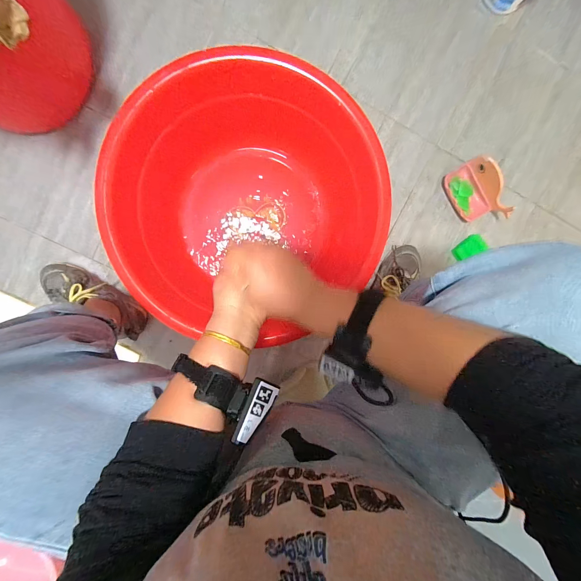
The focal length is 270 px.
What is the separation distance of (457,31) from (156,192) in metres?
0.73

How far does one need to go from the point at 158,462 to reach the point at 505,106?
0.91 meters

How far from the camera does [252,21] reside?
57.2 centimetres

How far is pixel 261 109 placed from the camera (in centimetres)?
50.3

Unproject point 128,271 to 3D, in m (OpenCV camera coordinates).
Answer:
(-0.266, -0.031, 0.450)

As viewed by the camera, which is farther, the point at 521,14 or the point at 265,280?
the point at 521,14

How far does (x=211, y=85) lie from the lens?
0.45m

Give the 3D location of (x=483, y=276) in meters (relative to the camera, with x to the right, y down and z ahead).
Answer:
(0.204, -0.015, 0.289)

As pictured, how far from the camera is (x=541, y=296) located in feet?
0.77

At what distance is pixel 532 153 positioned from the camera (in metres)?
0.64

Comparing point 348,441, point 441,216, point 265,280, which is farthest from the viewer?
point 441,216

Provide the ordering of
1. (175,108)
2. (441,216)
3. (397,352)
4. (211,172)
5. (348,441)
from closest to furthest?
(397,352) < (348,441) < (175,108) < (211,172) < (441,216)

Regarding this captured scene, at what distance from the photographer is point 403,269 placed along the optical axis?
23.35 inches

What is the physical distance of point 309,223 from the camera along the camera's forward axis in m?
0.63

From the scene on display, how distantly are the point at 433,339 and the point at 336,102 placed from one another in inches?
15.86

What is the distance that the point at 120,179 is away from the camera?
1.481 feet

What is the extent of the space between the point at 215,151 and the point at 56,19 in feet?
1.11

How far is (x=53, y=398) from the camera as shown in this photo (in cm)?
23.9

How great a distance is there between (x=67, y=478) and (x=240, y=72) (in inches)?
21.98

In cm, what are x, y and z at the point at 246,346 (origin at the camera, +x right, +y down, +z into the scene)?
(-5.1, 6.4, 31.6)

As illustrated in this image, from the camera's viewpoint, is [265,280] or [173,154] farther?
[173,154]

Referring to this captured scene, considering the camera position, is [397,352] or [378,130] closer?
[397,352]

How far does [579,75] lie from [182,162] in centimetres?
91.0
